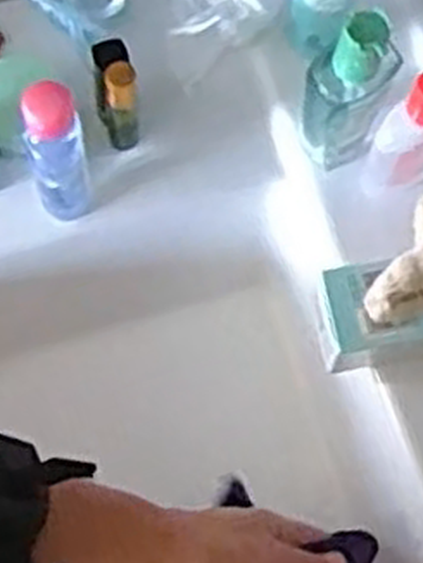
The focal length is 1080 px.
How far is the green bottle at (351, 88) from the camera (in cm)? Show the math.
Edge pixels: (379, 10), (316, 164)
Physical span ≈ 9.6 cm
Apparent span = √((379 − 316)² + (164 − 10)²) = 166 px
Distance from the camera = focal length × physical span / apparent span = 1080 × 9.6 / 166 = 62.5 cm
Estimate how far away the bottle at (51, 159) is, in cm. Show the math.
Edge pixels: (39, 80), (73, 220)
Physical span ≈ 8.4 cm
Apparent span = √((73 − 39)² + (220 − 80)²) = 144 px
Distance from the camera = focal length × physical span / apparent span = 1080 × 8.4 / 144 = 63.0 cm
